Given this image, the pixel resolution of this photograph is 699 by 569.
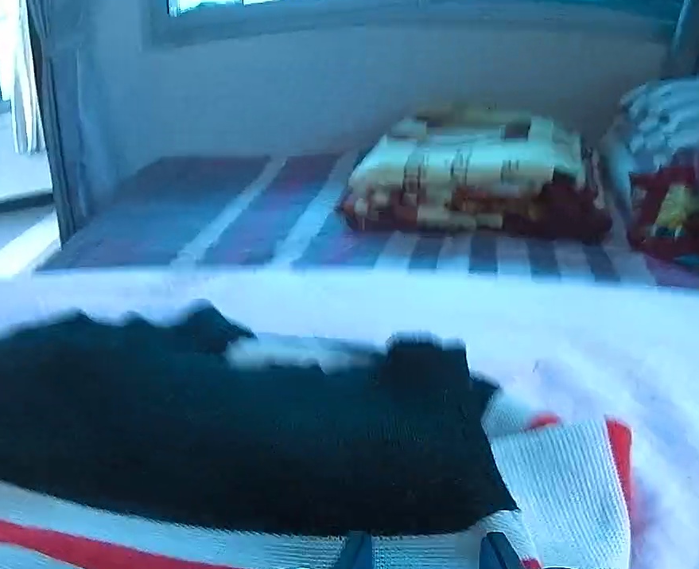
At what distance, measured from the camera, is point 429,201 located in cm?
108.9

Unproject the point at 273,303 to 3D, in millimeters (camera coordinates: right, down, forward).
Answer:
(-40, 9, 310)

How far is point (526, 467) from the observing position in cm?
18.0

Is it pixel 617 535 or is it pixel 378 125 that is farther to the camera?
pixel 378 125

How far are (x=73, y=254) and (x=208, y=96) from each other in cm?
71.7

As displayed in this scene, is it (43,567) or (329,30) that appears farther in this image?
(329,30)

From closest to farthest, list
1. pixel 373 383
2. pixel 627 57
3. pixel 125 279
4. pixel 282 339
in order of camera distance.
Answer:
pixel 373 383
pixel 282 339
pixel 125 279
pixel 627 57

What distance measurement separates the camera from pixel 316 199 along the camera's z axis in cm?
134.1

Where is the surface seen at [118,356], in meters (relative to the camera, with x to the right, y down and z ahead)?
(-0.110, 0.030, 0.264)

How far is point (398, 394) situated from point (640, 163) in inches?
46.10

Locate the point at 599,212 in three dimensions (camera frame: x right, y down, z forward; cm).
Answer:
(45.5, -14.8, 102.4)

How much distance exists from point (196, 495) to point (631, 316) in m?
0.235

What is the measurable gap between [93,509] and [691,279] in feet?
3.194

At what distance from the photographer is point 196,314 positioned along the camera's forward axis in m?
0.298

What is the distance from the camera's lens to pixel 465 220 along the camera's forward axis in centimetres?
107.9

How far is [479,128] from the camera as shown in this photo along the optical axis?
1.304m

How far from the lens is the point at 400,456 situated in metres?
0.184

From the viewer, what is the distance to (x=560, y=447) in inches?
7.25

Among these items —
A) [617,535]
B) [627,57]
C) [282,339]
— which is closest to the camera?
[617,535]

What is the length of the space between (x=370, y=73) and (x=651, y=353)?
59.53 inches

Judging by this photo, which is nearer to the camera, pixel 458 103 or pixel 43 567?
pixel 43 567

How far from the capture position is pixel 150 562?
6.26 inches

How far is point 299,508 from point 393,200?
96.6 centimetres
